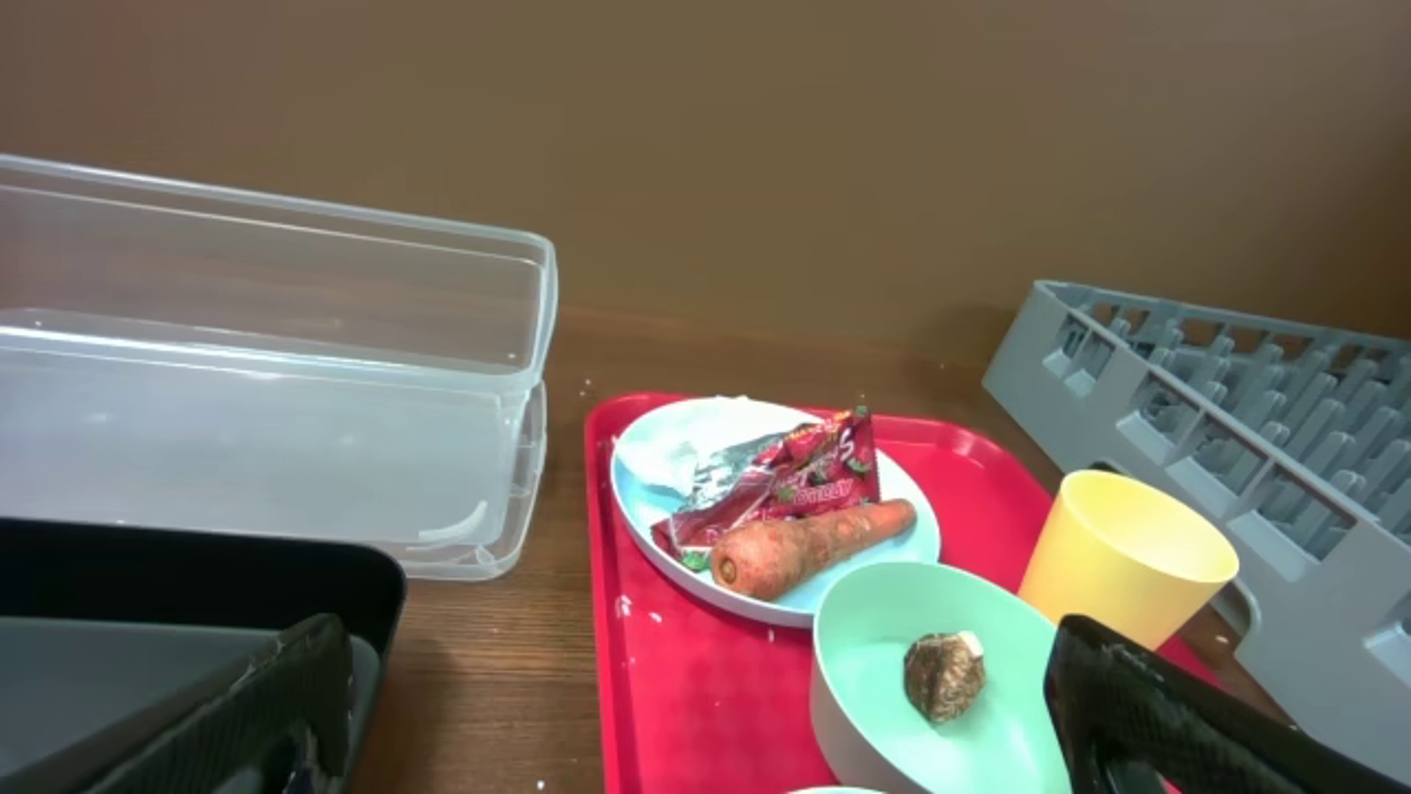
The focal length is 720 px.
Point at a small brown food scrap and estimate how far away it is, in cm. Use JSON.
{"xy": [942, 669], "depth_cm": 29.1}
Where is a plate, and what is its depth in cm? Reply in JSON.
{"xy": [649, 503], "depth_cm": 35.9}
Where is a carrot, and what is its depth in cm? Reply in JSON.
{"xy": [772, 552], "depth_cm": 32.2}
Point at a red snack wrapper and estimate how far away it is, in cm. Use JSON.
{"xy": [796, 475], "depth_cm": 37.0}
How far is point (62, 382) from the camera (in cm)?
37.9
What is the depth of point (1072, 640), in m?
0.09
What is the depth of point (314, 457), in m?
0.37
